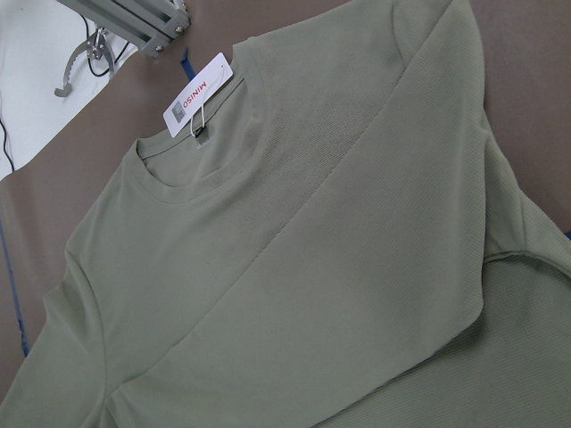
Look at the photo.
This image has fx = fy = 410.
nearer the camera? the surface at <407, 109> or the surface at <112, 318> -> the surface at <407, 109>
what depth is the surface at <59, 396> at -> 0.514 meters
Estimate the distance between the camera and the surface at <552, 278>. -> 0.278 meters
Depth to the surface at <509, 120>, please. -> 0.304 meters
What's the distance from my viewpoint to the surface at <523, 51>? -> 0.304 meters
